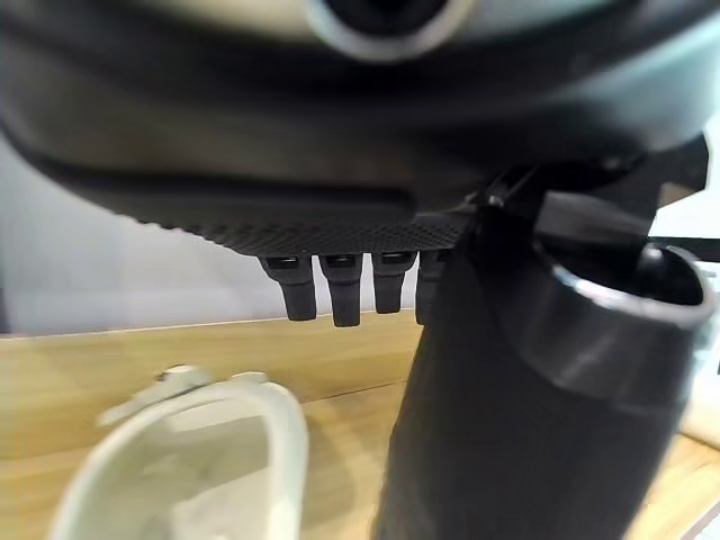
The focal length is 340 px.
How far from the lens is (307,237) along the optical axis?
87 millimetres

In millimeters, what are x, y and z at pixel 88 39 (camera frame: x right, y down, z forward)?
(-33, -29, 39)

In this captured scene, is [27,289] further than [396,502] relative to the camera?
Yes

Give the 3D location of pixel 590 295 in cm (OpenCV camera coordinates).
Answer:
(3.5, 0.2, 5.6)

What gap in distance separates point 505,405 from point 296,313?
9.9cm

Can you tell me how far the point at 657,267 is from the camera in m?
0.07

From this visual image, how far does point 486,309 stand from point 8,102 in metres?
0.08

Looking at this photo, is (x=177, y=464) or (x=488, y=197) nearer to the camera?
(x=488, y=197)

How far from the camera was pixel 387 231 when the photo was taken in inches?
3.29

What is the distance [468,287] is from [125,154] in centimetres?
6.2

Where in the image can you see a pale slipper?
[191,451]

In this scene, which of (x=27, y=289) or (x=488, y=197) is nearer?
(x=488, y=197)

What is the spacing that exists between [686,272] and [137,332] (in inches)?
11.66

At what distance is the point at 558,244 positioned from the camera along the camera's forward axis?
64mm

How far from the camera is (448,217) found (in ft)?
0.24

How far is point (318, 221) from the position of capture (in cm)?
7.1

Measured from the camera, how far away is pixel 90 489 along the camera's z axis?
0.13 metres

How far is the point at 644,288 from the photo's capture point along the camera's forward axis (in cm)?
6.7
